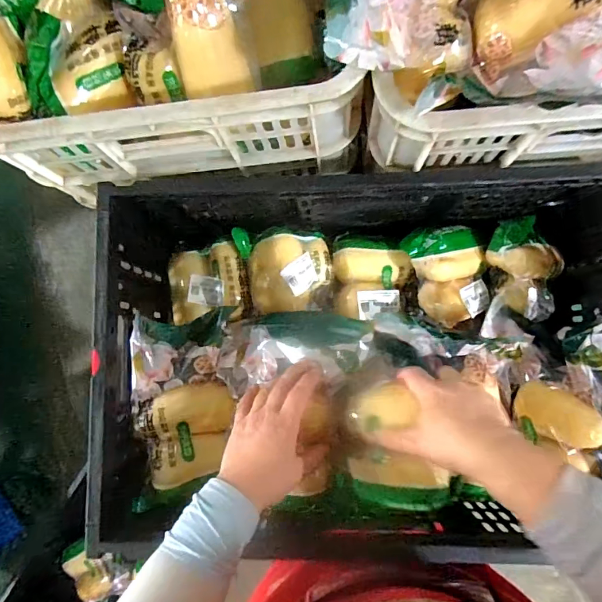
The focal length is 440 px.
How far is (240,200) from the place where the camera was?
22.88 inches

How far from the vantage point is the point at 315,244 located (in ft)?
2.055

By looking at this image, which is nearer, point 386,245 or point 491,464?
point 491,464

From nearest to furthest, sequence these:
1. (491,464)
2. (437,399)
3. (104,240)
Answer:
(491,464) → (437,399) → (104,240)

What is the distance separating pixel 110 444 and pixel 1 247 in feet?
4.224

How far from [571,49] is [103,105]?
1.438 feet

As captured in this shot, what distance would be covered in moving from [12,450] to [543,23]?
5.417 ft

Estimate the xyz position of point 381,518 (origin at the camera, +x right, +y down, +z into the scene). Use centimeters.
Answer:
(9.0, 24.4, 49.6)

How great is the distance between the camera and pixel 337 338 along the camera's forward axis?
1.715 feet

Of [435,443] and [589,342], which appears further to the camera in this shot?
[589,342]

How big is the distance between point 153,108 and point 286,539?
457 millimetres

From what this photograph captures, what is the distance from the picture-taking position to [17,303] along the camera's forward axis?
1492 millimetres

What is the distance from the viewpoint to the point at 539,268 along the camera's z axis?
584mm

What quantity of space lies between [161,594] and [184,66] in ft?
1.542

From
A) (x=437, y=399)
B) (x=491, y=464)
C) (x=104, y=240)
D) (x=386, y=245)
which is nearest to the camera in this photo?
(x=491, y=464)

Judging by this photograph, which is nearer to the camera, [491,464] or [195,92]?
[491,464]

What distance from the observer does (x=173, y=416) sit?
52.2 centimetres

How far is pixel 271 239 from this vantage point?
0.594m

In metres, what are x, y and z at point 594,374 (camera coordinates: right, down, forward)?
(0.331, 0.083, 0.499)

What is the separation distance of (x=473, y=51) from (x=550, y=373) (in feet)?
1.194

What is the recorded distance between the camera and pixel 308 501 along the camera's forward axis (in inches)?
19.83

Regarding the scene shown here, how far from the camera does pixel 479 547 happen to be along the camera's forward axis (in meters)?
0.462

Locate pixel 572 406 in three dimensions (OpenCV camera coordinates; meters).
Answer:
(0.300, 0.116, 0.488)
